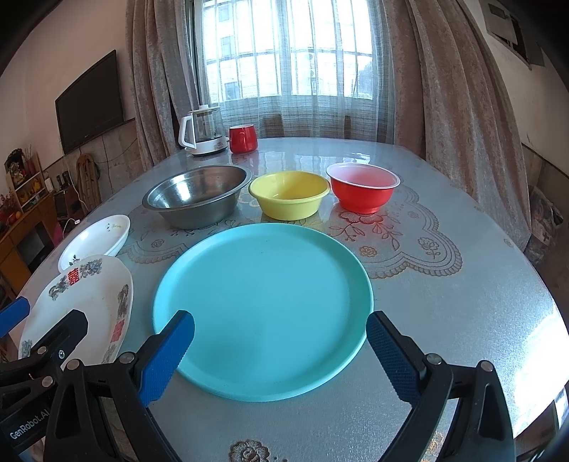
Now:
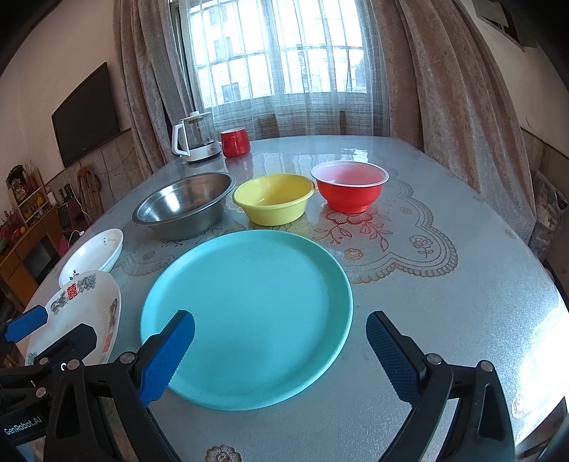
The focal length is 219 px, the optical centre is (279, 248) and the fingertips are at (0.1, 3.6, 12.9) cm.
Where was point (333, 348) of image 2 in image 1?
[356, 341]
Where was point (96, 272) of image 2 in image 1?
[102, 257]
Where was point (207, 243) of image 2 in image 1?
[222, 234]
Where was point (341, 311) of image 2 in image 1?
[362, 304]
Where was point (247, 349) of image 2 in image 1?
[265, 341]
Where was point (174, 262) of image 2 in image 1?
[186, 251]
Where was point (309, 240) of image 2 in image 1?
[328, 236]
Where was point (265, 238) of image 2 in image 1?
[284, 232]
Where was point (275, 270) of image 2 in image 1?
[294, 264]
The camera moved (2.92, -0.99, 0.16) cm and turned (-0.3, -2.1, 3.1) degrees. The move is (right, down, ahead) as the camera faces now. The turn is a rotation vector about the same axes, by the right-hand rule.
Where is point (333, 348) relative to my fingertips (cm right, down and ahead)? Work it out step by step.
In image 1: (356, 341)
Lens distortion: too large to triangulate
Depth by eye ~ 14.7 cm
Right of the camera ~ 4.0 cm
Down from the camera ~ 7.5 cm
Offset = (right, down, depth) - fingertips = (4.0, 7.5, 14.7) - (0.1, 3.6, 12.9) = (3.9, 3.9, 1.8) cm
Between the fingers? no
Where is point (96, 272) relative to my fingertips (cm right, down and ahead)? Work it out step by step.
In image 1: (102, 257)
Lens distortion: too large to triangulate
Depth by eye ~ 20.6 cm
Right of the camera ~ -23.3 cm
Down from the camera ~ 3.1 cm
Offset = (right, down, depth) - fingertips = (-23.3, 3.1, 20.6) - (0.1, 3.6, 12.9) = (-23.4, -0.5, 7.7) cm
Between the fingers? no
